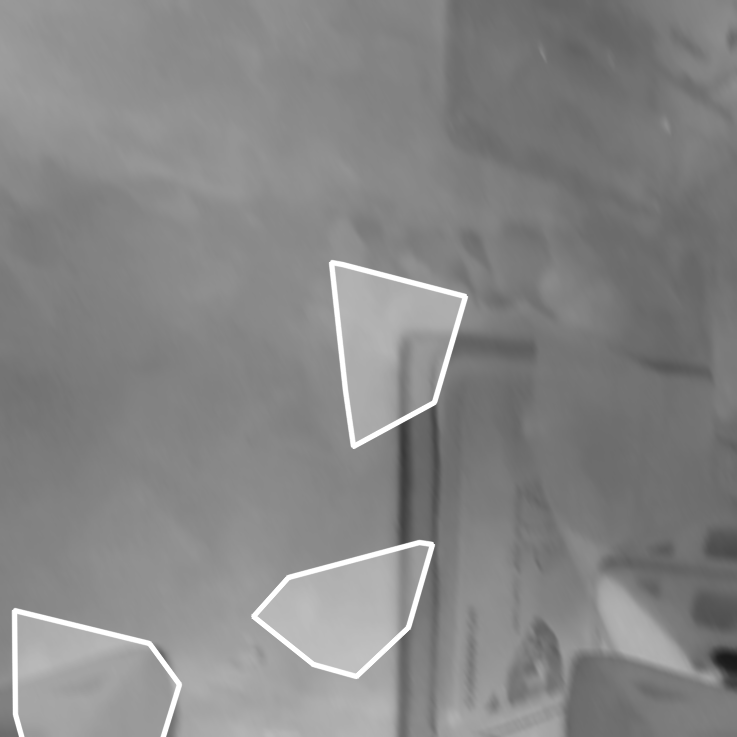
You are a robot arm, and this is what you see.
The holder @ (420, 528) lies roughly 92 millimeters from the fingertips.
